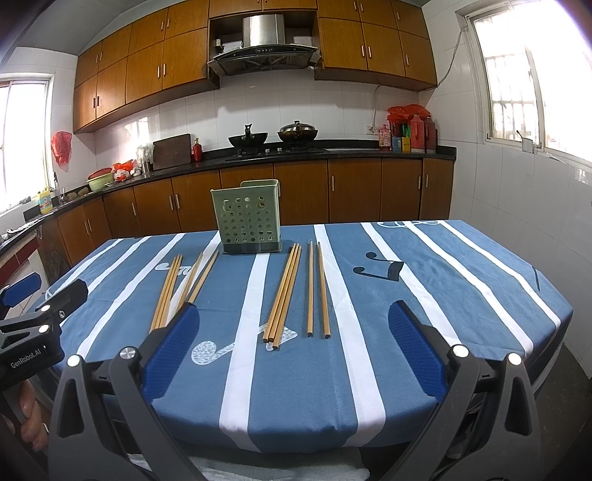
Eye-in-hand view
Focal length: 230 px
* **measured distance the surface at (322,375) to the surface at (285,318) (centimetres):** 10.1
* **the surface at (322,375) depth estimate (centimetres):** 21.2
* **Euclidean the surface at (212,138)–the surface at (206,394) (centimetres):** 213.3
